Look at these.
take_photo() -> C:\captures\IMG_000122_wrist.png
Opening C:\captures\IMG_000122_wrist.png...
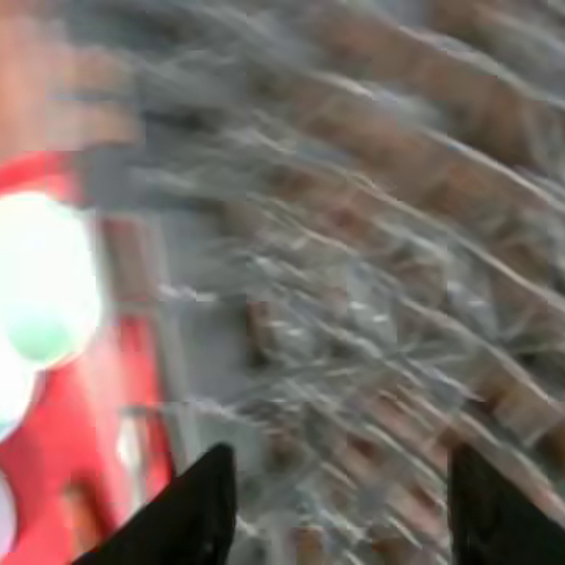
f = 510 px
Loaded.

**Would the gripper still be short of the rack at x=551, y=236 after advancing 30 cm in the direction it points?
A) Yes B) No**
B

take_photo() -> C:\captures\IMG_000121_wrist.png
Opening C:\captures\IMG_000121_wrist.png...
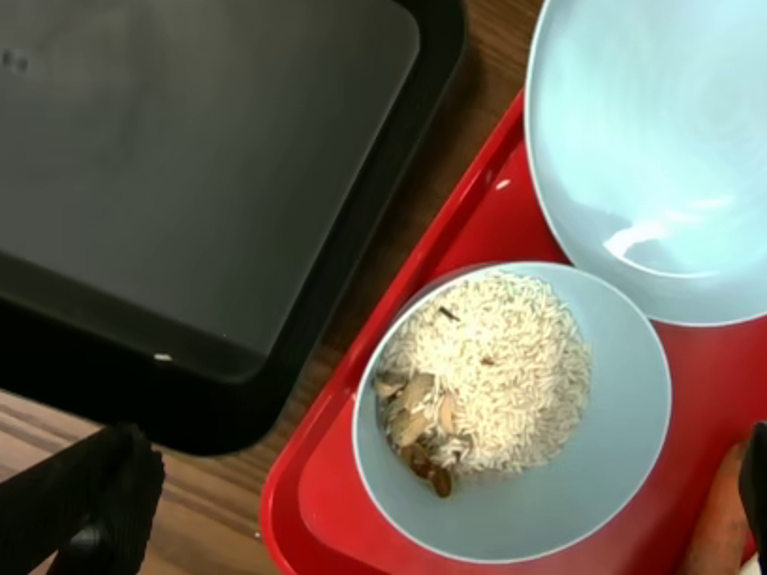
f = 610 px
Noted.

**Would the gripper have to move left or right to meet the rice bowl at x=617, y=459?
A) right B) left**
A

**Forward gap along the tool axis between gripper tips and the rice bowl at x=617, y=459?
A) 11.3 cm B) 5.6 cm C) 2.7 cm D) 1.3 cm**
A

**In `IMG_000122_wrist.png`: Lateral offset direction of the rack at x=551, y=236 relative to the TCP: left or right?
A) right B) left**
A

